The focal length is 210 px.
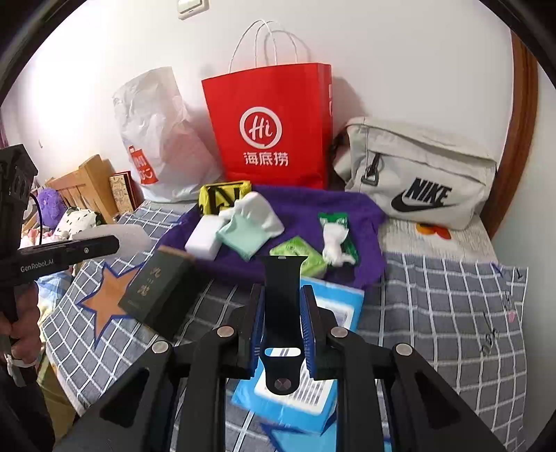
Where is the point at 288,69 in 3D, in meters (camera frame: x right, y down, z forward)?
(0.010, -0.272, 0.270)

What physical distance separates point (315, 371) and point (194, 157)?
0.468 metres

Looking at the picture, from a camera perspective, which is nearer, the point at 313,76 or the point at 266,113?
the point at 313,76

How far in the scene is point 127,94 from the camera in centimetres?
26.5

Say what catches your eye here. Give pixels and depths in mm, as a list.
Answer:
- dark green box (156, 289): 237 mm
- black watch strap (281, 305): 113 mm
- blue box (298, 394): 150 mm

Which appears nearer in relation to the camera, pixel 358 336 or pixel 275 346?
pixel 358 336

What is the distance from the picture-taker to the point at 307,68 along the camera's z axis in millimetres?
262

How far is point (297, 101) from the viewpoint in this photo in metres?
0.306

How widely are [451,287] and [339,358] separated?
0.315m

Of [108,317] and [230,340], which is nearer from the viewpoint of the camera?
[230,340]

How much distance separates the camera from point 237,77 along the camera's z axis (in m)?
0.298

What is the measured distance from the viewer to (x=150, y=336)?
248mm

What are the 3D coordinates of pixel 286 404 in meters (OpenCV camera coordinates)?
(0.003, 0.145, 0.145)

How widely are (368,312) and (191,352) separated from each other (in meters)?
0.247

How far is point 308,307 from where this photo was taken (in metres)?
0.096

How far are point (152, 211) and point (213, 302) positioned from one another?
33.2cm

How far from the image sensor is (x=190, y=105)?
0.458 meters

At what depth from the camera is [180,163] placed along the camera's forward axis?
1.317ft
